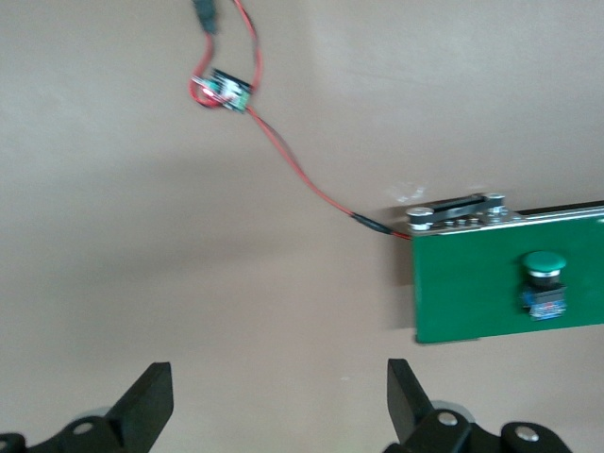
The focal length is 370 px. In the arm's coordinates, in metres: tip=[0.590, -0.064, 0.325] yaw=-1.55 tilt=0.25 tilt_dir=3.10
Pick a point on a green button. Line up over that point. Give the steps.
Green button: at (540, 261)
Spot straight below the gripper: (300, 193)
Gap right in the picture ≈ 0.283 m
Gap up in the picture ≈ -0.069 m
Picture right, in the arm's axes = (cos(yaw), sin(yaw)) = (cos(-1.55), sin(-1.55)) = (0.021, -1.000)
Picture up, in the arm's axes = (-sin(yaw), cos(yaw)) = (1.000, 0.021)
Move = gap right × picture right + gap up × picture up = 0.283 × (0.021, -1.000) + (-0.069) × (1.000, 0.021) = (-0.063, -0.284) m
Target = tip + move = (0.590, -0.064) + (-0.063, -0.284) = (0.527, -0.348) m
Distance to move = √((-0.063)² + (-0.284)²) = 0.291 m
Lined up to begin with (within 0.02 m)? 0.291 ≥ 0.02, so no
